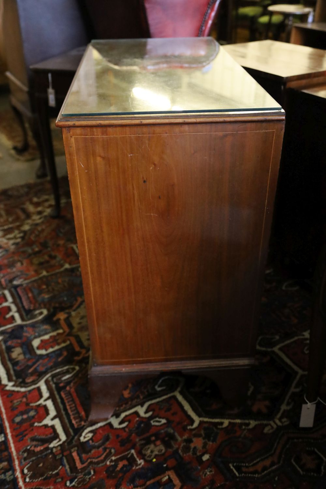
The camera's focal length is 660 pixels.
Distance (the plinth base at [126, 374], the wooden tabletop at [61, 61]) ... 3.9 ft
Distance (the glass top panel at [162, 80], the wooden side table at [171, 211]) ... 1.0 ft
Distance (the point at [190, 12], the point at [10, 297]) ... 3.6 ft
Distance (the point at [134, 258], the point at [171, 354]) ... 0.9 ft
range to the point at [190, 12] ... 7.2 ft
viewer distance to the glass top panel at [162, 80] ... 5.0 ft
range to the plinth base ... 5.3 ft
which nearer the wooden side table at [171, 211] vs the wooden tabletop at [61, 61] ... the wooden side table
